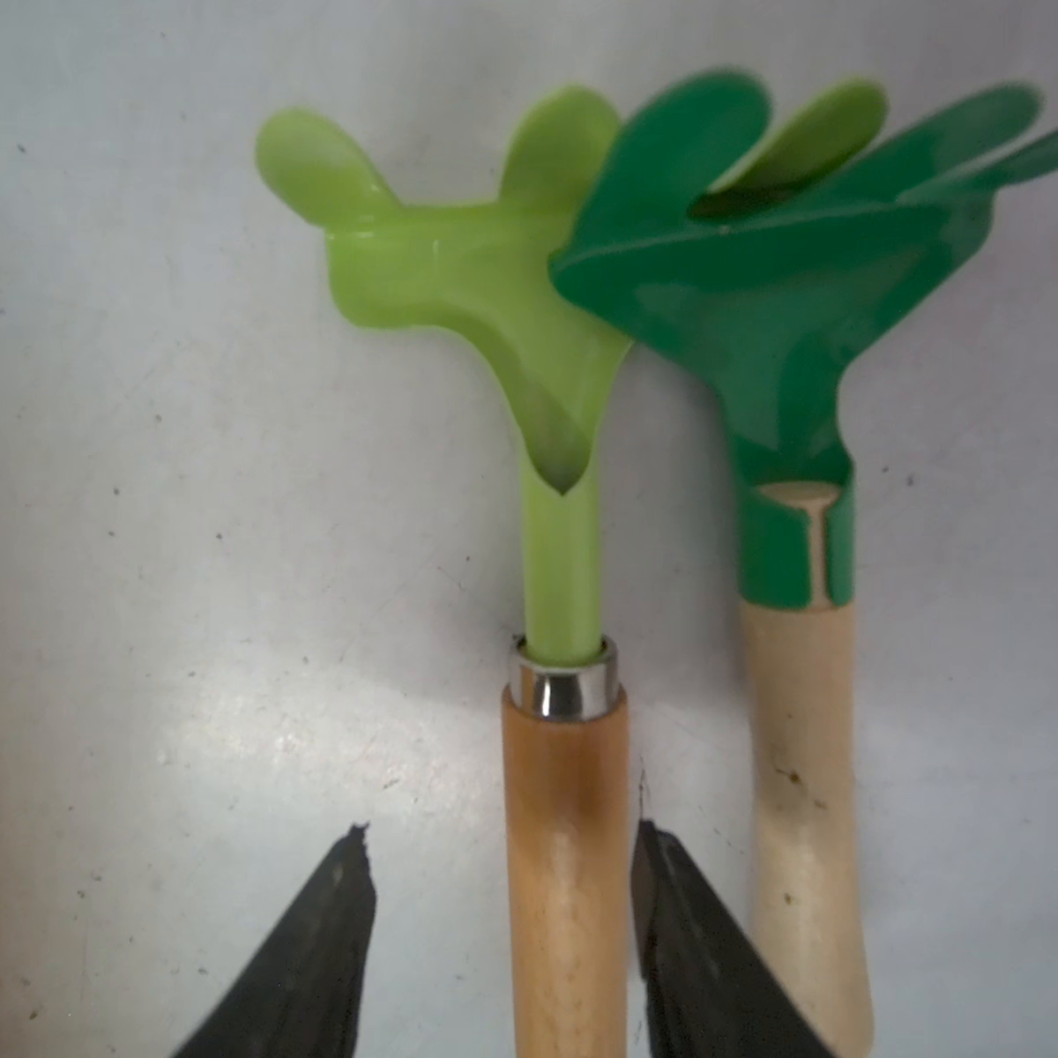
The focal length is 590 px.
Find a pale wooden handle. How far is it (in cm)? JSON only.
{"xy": [808, 927], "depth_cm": 10.6}
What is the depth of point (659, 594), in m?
0.114
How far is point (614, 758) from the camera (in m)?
0.102
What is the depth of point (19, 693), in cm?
11.9
